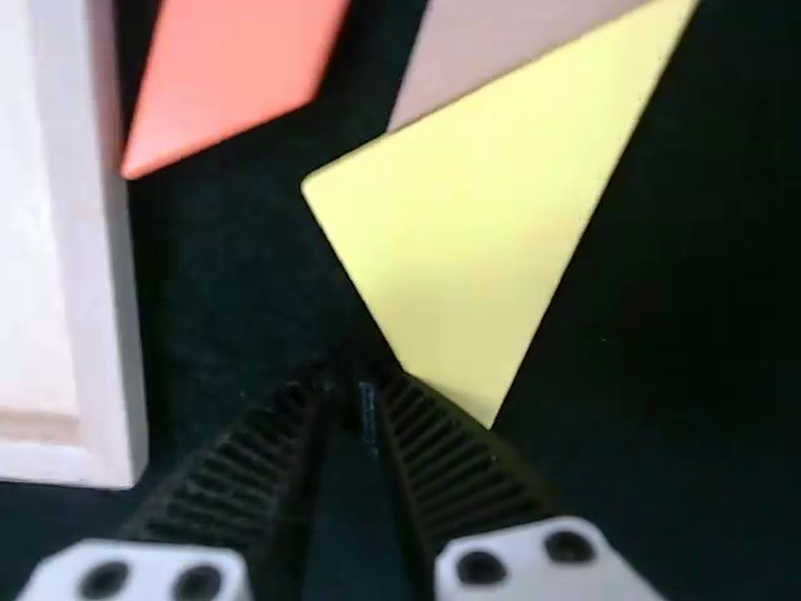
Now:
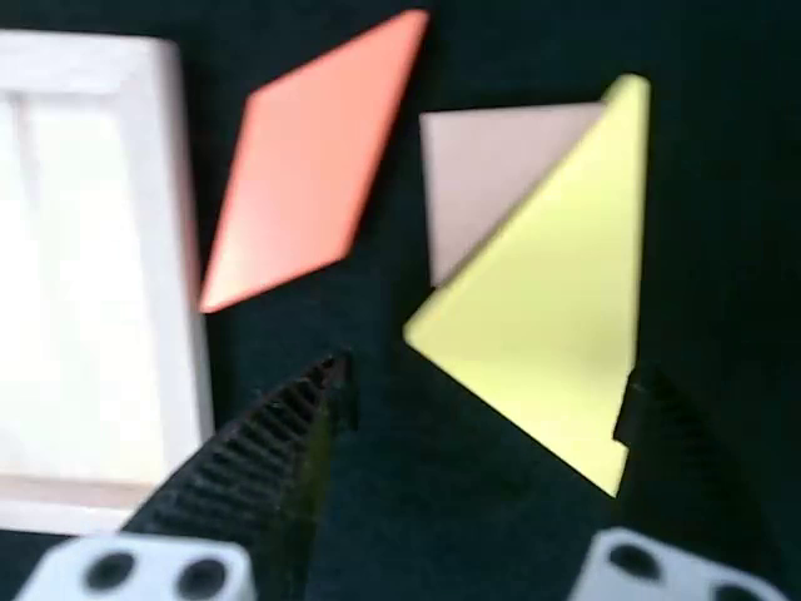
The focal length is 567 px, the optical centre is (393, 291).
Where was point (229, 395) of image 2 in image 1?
[159, 297]
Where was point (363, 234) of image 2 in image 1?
[336, 86]
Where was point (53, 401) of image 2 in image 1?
out of view
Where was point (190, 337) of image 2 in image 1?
[108, 212]
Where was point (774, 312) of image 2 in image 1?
out of view
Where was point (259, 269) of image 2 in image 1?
[198, 120]
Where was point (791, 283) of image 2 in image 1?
out of view
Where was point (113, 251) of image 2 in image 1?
[11, 91]
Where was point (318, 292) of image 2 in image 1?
[275, 163]
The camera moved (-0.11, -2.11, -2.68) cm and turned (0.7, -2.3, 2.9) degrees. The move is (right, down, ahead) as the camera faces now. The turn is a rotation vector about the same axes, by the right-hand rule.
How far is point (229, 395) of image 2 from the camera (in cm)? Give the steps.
Match in image 1: (159, 297)
Lens distortion: small
With the camera's turn undone = (159, 297) rotated by (-0.7, 2.3, -2.9) degrees = (186, 315)
Disparity in y = 315 - 395 = -80 px
Pixels from centre = 315 - 291 = 24 px
Depth = (focal length * move down - pixels from centre * move ahead) / disparity = (567 * (-2.11) - 24 * (-2.68)) / (-80) = (-1196.37 - (-64.32)) / (-80) = -1132.05 / (-80) = 14.2 cm
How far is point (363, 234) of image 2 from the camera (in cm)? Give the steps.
Match in image 1: (336, 86)
Lens distortion: small
With the camera's turn undone = (336, 86) rotated by (-0.7, 2.3, -2.9) degrees = (349, 97)
Disparity in y = 97 - 234 = -137 px
Pixels from centre = 97 - 291 = -194 px
Depth = (focal length * move down - pixels from centre * move ahead) / disparity = (567 * (-2.11) - (-194) * (-2.68)) / (-137) = (-1196.37 - 519.92) / (-137) = -1716.29 / (-137) = 12.5 cm
